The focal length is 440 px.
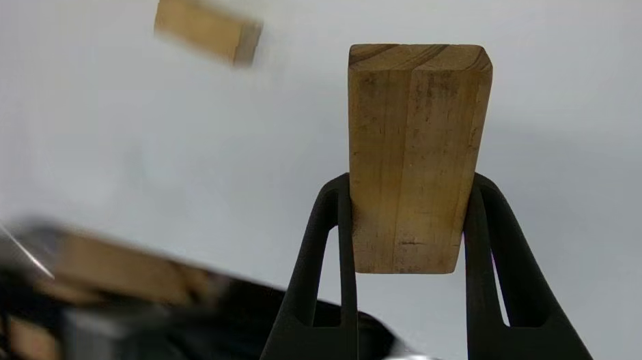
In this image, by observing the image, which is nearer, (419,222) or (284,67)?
(419,222)

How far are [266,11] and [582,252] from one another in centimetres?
29.3

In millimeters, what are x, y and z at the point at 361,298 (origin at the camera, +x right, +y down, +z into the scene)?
(34, 98, 354)

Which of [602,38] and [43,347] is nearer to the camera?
[602,38]

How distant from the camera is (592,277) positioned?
0.311 m

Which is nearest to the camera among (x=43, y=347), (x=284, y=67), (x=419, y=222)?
(x=419, y=222)

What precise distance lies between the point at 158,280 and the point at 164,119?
0.149 m

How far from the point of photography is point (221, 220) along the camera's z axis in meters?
0.377

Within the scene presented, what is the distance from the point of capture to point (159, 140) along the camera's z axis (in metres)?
0.375

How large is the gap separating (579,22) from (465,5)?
0.245 feet

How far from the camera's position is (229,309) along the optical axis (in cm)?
39.9

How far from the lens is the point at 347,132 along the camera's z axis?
0.335m

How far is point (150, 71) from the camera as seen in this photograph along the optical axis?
364 millimetres

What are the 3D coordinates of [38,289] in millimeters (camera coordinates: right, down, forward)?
(-273, 107, 447)

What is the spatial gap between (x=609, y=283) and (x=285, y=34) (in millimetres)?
305

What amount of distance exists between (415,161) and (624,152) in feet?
0.827

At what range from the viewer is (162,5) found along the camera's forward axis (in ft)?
1.017

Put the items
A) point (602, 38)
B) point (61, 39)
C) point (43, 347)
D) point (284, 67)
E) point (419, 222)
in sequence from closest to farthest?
1. point (419, 222)
2. point (602, 38)
3. point (284, 67)
4. point (61, 39)
5. point (43, 347)

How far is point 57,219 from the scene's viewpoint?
1.375 feet

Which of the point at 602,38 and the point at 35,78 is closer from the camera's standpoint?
the point at 602,38

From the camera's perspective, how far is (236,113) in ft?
1.161

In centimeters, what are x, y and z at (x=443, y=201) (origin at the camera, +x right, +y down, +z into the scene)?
(3.5, 0.6, 12.3)

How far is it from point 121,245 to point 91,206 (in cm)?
4.2
